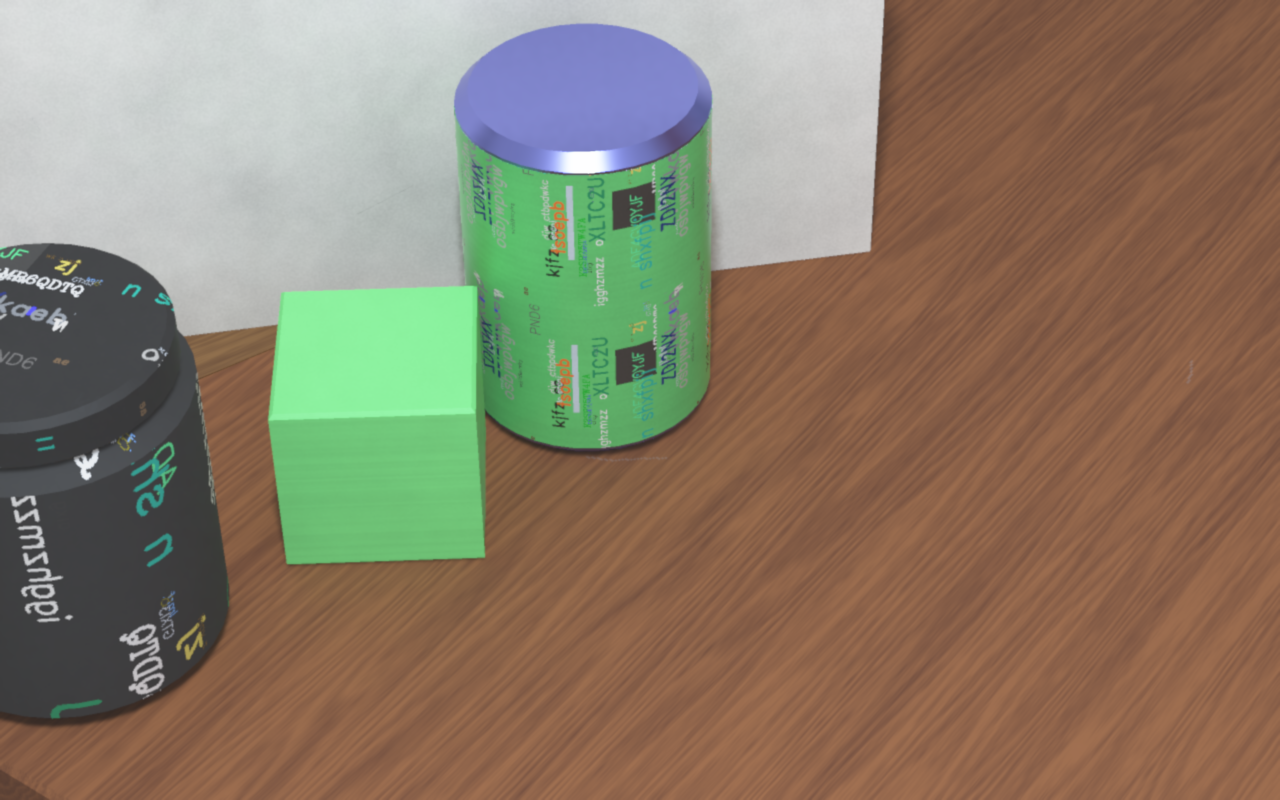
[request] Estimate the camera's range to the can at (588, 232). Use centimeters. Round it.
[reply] approximately 76 centimetres
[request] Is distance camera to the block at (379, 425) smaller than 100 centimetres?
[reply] yes
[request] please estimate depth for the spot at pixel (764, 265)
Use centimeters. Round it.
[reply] approximately 89 centimetres
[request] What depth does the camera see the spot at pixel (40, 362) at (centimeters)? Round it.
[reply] approximately 69 centimetres
